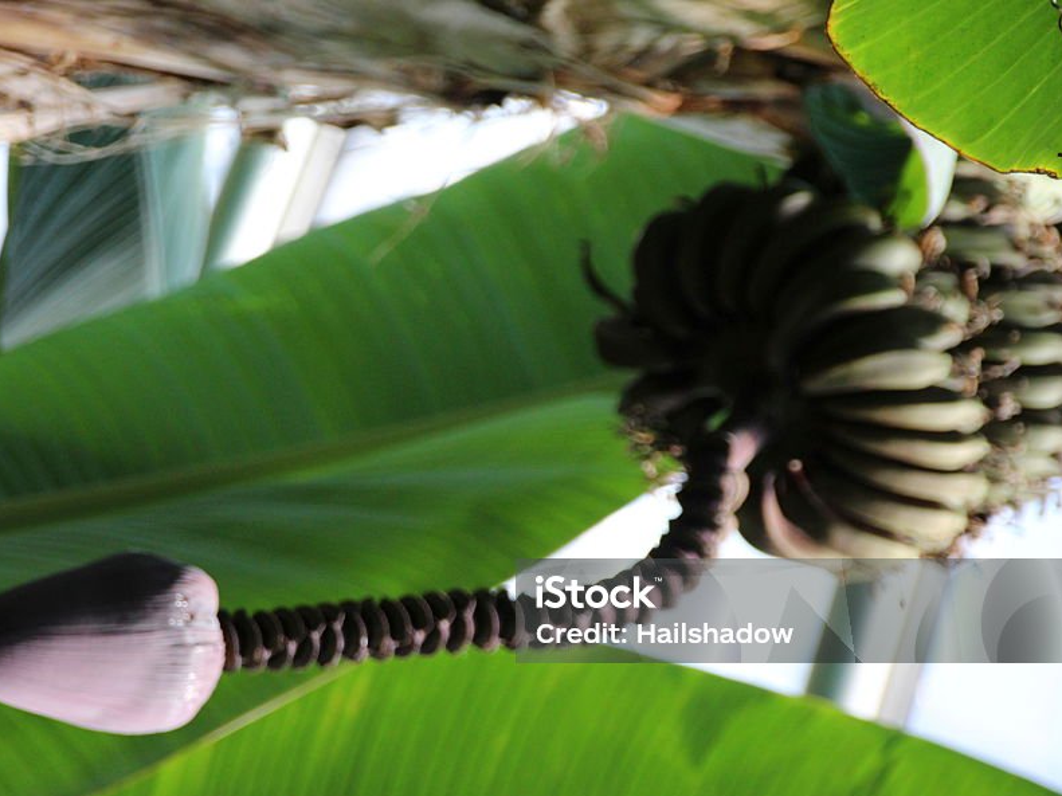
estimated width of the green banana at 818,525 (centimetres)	3.9
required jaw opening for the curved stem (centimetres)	3.2
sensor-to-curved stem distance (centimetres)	89.4
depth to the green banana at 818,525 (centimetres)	110.4
